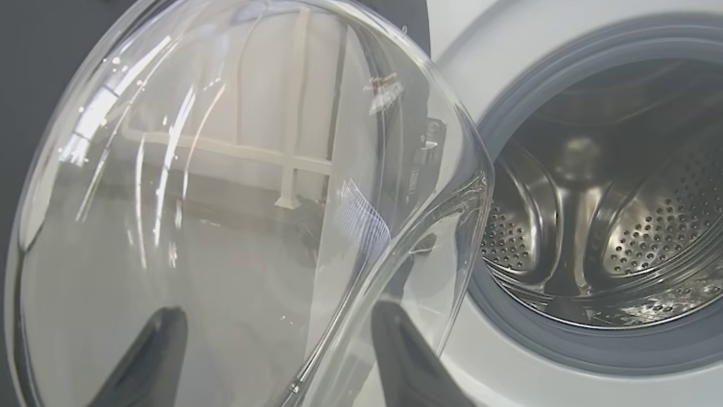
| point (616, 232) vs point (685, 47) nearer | point (685, 47) |
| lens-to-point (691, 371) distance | 0.49 m |
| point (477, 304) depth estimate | 0.50 m |
